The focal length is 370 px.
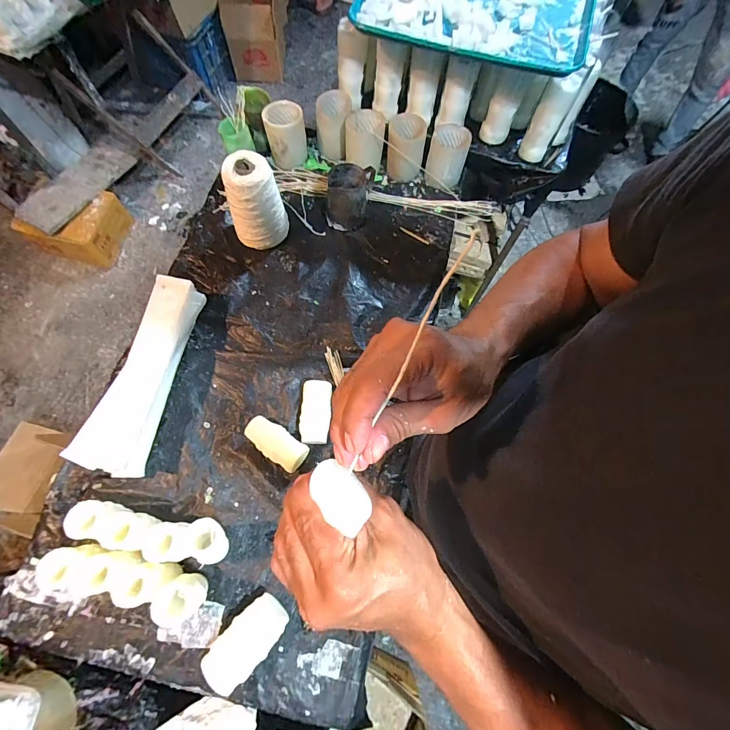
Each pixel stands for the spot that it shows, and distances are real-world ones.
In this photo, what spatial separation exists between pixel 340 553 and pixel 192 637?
544 mm

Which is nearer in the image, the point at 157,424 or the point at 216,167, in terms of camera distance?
the point at 157,424

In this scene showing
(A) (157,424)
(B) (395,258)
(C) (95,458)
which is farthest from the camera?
(B) (395,258)

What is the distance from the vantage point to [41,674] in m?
0.567

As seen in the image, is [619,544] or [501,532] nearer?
[619,544]

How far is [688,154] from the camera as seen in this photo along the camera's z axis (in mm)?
251

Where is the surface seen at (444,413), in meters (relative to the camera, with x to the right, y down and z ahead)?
(0.051, 0.031, 0.238)

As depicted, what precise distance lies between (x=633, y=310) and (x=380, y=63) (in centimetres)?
89.5

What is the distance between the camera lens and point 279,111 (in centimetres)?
86.7

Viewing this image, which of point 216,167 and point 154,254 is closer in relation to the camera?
point 154,254

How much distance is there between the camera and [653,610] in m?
0.175

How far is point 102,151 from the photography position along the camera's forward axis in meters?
1.813

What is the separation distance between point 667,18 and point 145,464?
2.412 meters

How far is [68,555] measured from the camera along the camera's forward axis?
55.1cm

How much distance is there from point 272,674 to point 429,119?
1.178m

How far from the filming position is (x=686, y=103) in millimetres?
1643

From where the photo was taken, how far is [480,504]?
11.39 inches

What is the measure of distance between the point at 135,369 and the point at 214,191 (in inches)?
20.08

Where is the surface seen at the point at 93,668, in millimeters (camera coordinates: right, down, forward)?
(-441, 493, 595)

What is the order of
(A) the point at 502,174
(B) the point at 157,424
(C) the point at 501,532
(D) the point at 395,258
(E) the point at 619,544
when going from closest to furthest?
(E) the point at 619,544, (C) the point at 501,532, (B) the point at 157,424, (D) the point at 395,258, (A) the point at 502,174

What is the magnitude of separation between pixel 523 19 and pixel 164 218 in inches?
71.90

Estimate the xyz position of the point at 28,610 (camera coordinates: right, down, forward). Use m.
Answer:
(-0.549, 0.401, 0.599)

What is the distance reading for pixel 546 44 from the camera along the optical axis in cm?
68.4
